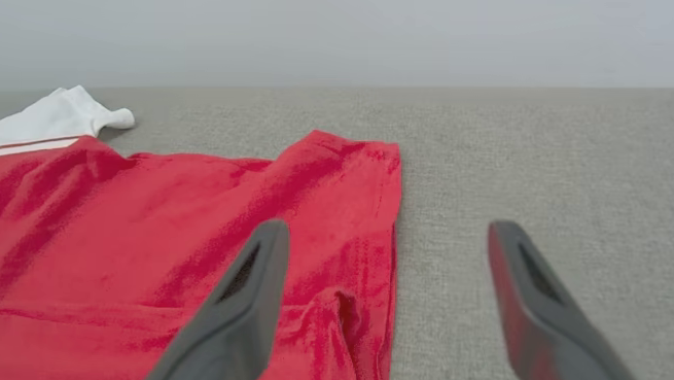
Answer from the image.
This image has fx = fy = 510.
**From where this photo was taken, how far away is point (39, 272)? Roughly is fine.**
295 millimetres

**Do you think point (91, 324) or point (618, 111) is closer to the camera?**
point (91, 324)

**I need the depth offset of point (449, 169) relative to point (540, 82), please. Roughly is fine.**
-249 millimetres

